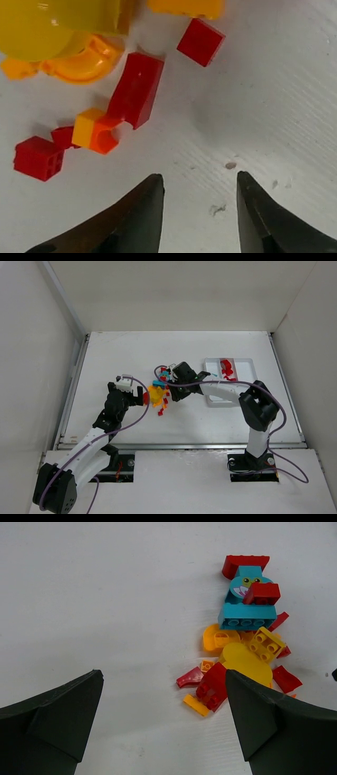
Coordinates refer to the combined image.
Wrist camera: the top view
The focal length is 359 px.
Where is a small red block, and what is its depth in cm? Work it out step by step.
Position in the image: (39, 157)
Endpoints: (30, 176), (45, 139)
Apparent span = √((45 − 30)² + (176 − 139)²) = 40 px
Physical span ≈ 2.1 cm
Depth = focal length × physical span ÷ apparent span = 359 × 2.1 ÷ 40 = 18.8 cm
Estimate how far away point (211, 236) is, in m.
0.202
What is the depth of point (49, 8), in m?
0.119
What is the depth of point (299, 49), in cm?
16.1
